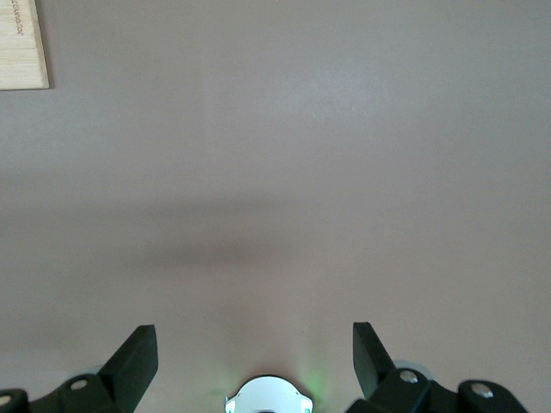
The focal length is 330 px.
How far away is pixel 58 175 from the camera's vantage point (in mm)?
633

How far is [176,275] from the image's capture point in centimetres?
67.1

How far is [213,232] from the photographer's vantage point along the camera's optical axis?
65.1cm

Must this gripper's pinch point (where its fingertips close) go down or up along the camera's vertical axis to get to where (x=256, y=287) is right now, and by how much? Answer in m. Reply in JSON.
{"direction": "down", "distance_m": 0.102}

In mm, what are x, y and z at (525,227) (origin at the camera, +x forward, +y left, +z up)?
(637, -479, -38)

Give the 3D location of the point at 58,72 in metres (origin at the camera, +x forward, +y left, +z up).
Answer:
(0.594, 0.395, 0.244)

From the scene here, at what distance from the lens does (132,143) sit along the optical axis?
2.029 ft

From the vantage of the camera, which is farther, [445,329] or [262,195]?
[445,329]

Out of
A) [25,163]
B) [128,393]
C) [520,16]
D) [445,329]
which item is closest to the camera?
[128,393]

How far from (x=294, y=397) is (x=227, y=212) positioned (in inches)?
16.32

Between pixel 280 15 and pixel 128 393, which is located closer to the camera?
pixel 128 393

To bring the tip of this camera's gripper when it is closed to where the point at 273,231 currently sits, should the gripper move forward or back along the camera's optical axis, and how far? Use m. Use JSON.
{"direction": "forward", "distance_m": 0.485}

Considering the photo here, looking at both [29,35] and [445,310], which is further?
[445,310]

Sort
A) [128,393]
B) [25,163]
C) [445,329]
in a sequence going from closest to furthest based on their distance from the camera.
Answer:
[128,393]
[25,163]
[445,329]

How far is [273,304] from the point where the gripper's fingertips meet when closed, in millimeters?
534

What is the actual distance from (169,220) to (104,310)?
0.804ft

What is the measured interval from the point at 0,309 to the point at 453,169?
37.63 inches

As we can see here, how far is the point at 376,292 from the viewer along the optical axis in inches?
26.41

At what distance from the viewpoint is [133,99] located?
60.2 centimetres

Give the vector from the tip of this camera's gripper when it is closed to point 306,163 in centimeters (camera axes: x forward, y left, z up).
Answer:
(45.7, -6.4, 14.3)

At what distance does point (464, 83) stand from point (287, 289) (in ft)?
1.653

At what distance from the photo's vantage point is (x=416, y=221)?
63.9cm

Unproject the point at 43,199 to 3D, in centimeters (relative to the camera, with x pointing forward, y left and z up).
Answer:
(64.3, 45.6, 1.7)

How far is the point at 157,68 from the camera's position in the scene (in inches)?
23.24

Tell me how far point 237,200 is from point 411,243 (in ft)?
1.141

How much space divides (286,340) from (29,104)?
67.2 centimetres

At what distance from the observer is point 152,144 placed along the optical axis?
618mm
